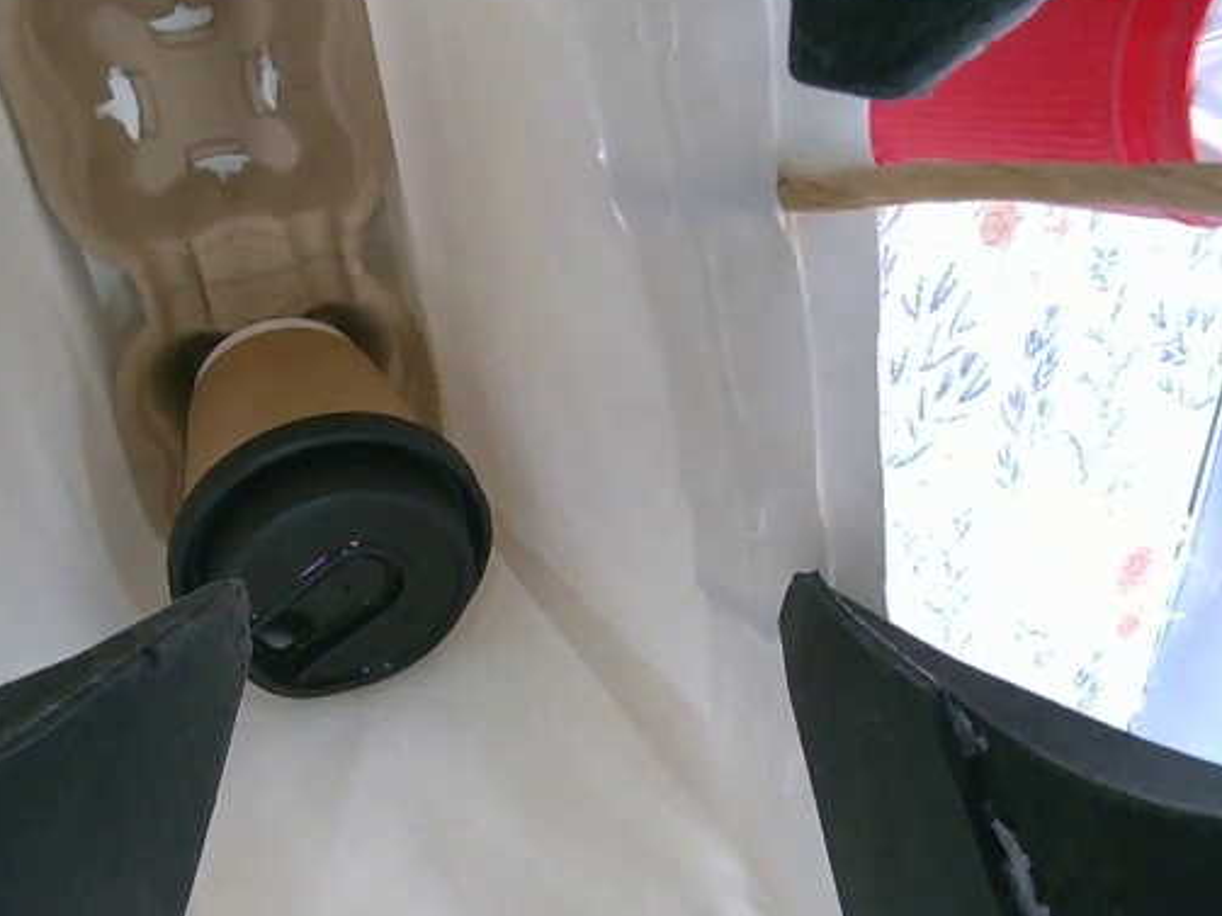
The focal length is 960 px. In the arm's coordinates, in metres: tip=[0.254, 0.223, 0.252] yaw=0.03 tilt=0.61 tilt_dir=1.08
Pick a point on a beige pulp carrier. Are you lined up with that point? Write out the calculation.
Beige pulp carrier: at (197, 81)
Where the gripper would land, going straight down: (391, 429)
Gap right in the picture ≈ -0.034 m
Gap up in the picture ≈ 0.085 m
Picture right, in the arm's axes = (cos(yaw), sin(yaw)) = (cos(0.03), sin(0.03)) = (1.000, 0.030)
Picture up, in the arm's axes = (-sin(yaw), cos(yaw)) = (-0.030, 1.000)
Move = gap right · picture right + gap up · picture up = -0.034 · (1.000, 0.030) + 0.085 · (-0.030, 1.000) = (-0.037, 0.084) m
Goal = tip + move = (0.254, 0.223) + (-0.037, 0.084) = (0.217, 0.307) m
Length of the move = √((-0.037)² + 0.084²) = 0.092 m
Lined up (within 0.02 m)? 0.092 ≥ 0.02, so no
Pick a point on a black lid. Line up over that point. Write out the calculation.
Black lid: at (331, 557)
Where the gripper would land, going straight down: (391, 429)
Gap right in the picture ≈ -0.017 m
Gap up in the picture ≈ -0.029 m
Picture right, in the arm's axes = (cos(yaw), sin(yaw)) = (cos(0.03), sin(0.03)) = (1.000, 0.030)
Picture up, in the arm's axes = (-sin(yaw), cos(yaw)) = (-0.030, 1.000)
Move = gap right · picture right + gap up · picture up = -0.017 · (1.000, 0.030) + (-0.029) · (-0.030, 1.000) = (-0.016, -0.030) m
Goal = tip + move = (0.254, 0.223) + (-0.016, -0.030) = (0.238, 0.193) m
Length of the move = √((-0.016)² + (-0.030)²) = 0.034 m
Lined up before moving (within 0.02 m)? 0.034 ≥ 0.02, so no
